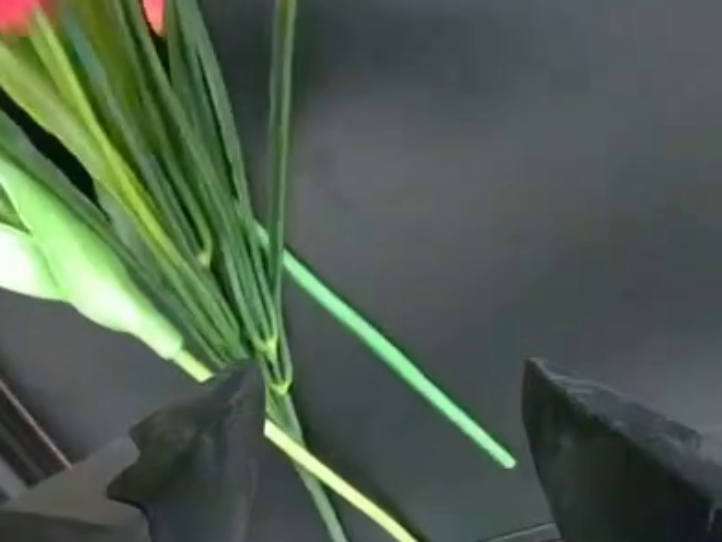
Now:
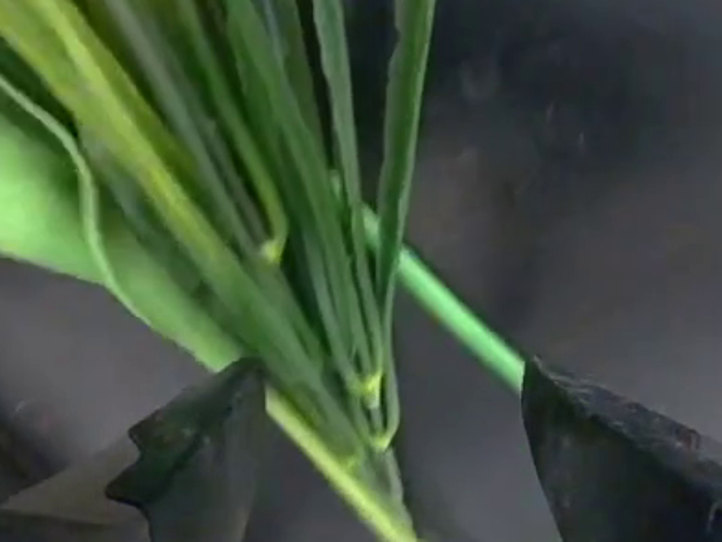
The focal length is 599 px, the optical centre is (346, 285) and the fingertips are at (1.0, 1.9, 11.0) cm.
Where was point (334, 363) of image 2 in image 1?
[245, 329]
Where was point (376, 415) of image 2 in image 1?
[276, 368]
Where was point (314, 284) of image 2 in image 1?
[230, 277]
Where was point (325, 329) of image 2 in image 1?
[238, 307]
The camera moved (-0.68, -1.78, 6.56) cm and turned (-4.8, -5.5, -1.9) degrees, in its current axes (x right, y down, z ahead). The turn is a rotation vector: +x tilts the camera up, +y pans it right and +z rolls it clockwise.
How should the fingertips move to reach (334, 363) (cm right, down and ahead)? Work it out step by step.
Match in image 1: (245, 329)
Lens distortion: small
With the camera's turn undone = (245, 329) rotated by (4.8, 5.5, 1.9) degrees = (303, 276)
Shift in y = 276 - 363 = -87 px
Pixels from centre = 276 - 285 = -9 px
Depth = (focal length * move down - pixels from centre * move ahead) / shift = (599 * (-1.78) - (-9) * 6.56) / (-87) = (-1066.22 - (-59.04)) / (-87) = -1007.18 / (-87) = 11.6 cm
Right of the camera = (x - centre x) * depth / focal length = (334 - 346) * 11.6 / 599 = -0.2 cm
Down from the camera = (y - centre y) * depth / focal length = (363 - 285) * 11.6 / 599 = 1.5 cm
From the fingertips = (right, down, depth) - fingertips = (-0.2, 1.5, 11.6) - (1.0, 1.9, 11.0) = (-1.2, -0.4, 0.6) cm
Between the fingers? maybe
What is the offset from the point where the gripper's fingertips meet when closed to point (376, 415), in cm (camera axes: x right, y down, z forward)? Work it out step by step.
Match in image 1: (276, 368)
Lens distortion: small
With the camera's turn undone = (276, 368) rotated by (4.8, 5.5, 1.9) degrees = (332, 316)
Shift in y = 316 - 415 = -99 px
Pixels from centre = 316 - 285 = 31 px
Depth = (focal length * move down - pixels from centre * move ahead) / shift = (599 * (-1.78) - 31 * 6.56) / (-99) = (-1066.22 - 203.36) / (-99) = -1269.58 / (-99) = 12.8 cm
Right of the camera = (x - centre x) * depth / focal length = (376 - 346) * 12.8 / 599 = 0.6 cm
Down from the camera = (y - centre y) * depth / focal length = (415 - 285) * 12.8 / 599 = 2.8 cm
From the fingertips = (right, down, depth) - fingertips = (0.6, 2.8, 12.8) - (1.0, 1.9, 11.0) = (-0.4, 0.9, 1.8) cm
Between the fingers? maybe
